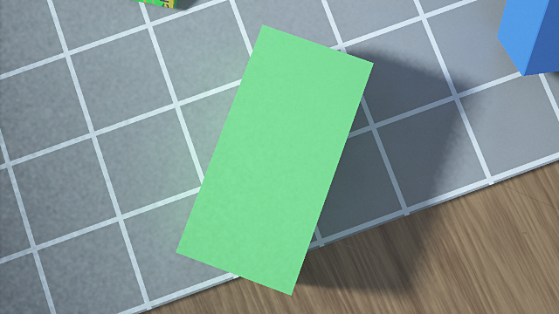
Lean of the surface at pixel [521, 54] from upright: 0°
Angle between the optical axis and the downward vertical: 7°
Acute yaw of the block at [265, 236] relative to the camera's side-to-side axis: 70°
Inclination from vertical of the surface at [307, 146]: 90°
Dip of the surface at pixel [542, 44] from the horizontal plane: 55°
